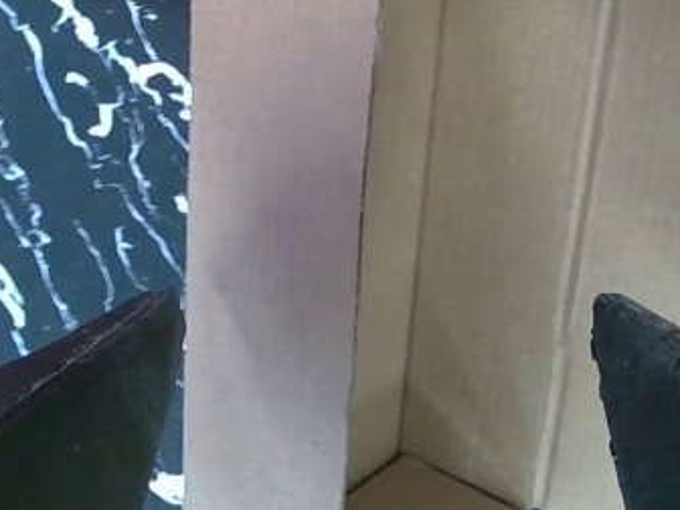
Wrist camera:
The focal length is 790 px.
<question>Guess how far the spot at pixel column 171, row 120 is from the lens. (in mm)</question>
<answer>Depth: 286 millimeters.</answer>
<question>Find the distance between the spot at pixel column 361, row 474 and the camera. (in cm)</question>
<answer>Looks like 25.2 centimeters.</answer>
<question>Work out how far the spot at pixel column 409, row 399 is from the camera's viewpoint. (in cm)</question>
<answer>Looks like 25.8 centimeters.</answer>
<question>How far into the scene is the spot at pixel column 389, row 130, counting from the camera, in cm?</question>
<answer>About 22.9 centimeters from the camera.</answer>
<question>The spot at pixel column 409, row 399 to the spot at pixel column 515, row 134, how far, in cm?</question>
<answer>It comes to 9.4 centimeters.</answer>
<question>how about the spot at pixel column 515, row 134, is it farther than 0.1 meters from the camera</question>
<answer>yes</answer>
